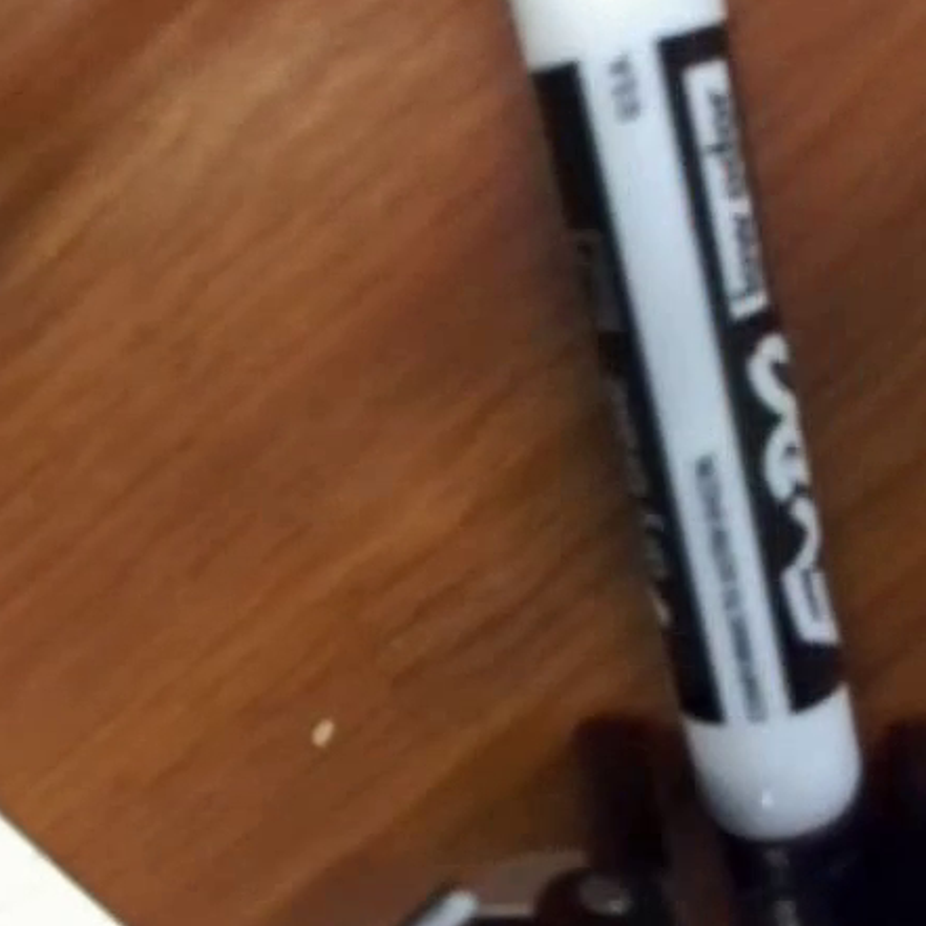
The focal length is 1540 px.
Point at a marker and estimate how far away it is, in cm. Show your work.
Position in the image: (727, 431)
Opposite edges: (604, 373), (786, 340)
Span in pixels = √((786 − 604)² + (373 − 340)²) = 185 px
Actual span ≈ 1.7 cm
Distance = focal length × actual span ÷ span in pixels = 1540 × 1.7 ÷ 185 = 14.2 cm
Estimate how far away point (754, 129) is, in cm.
14.8
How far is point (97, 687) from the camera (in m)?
0.168
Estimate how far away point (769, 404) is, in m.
0.139
